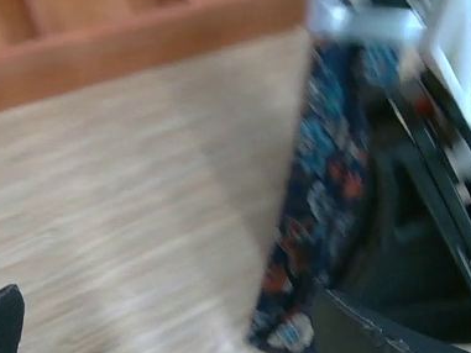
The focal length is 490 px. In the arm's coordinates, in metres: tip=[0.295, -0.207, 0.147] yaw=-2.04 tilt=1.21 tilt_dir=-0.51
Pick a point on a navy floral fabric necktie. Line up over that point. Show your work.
Navy floral fabric necktie: at (331, 147)
Where the gripper would land: (147, 345)
Error right in the picture ≈ 0.113 m
Error up in the picture ≈ 0.124 m
Picture right, in the arm's axes = (cos(yaw), sin(yaw)) = (cos(-2.04), sin(-2.04)) = (-0.452, -0.892)
Picture up, in the arm's axes = (-sin(yaw), cos(yaw)) = (0.892, -0.452)
Move = error right × picture right + error up × picture up = 0.113 × (-0.452, -0.892) + 0.124 × (0.892, -0.452) = (0.060, -0.157) m
Target = tip + move = (0.295, -0.207) + (0.060, -0.157) = (0.355, -0.364) m
Distance to move = √(0.060² + (-0.157)²) = 0.168 m
Lined up to begin with (within 0.02 m)? 0.168 ≥ 0.02, so no
